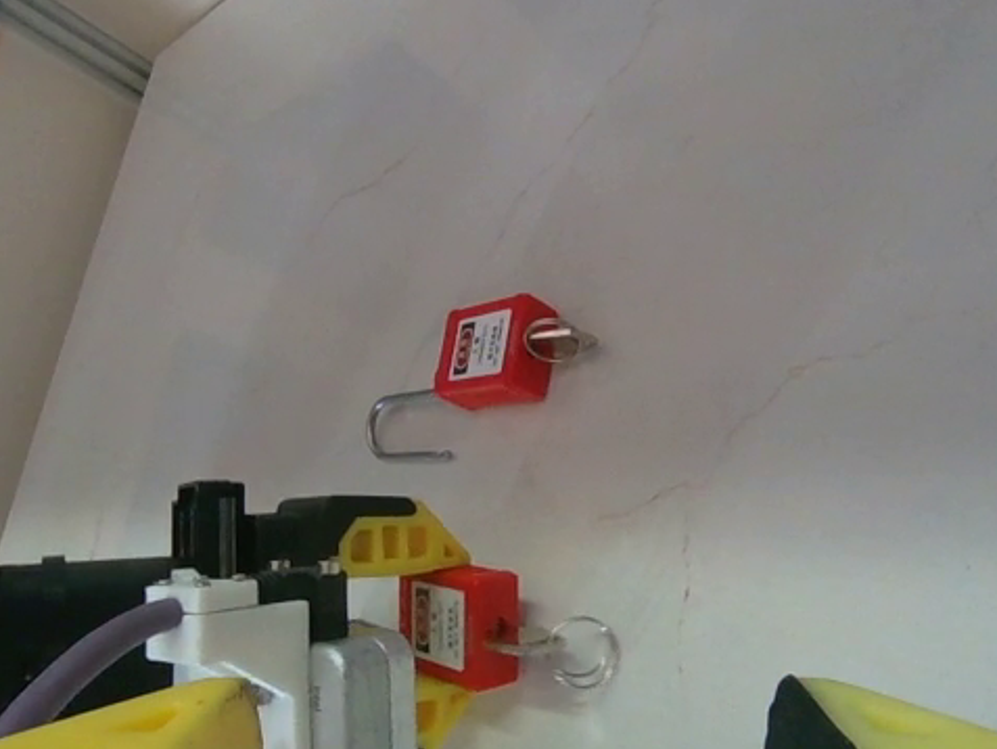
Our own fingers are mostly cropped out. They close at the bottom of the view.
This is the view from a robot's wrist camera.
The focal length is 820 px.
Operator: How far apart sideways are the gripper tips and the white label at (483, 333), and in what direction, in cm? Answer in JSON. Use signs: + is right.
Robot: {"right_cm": -1.2}
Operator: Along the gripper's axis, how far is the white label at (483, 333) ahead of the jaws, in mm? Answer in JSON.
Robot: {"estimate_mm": 239}
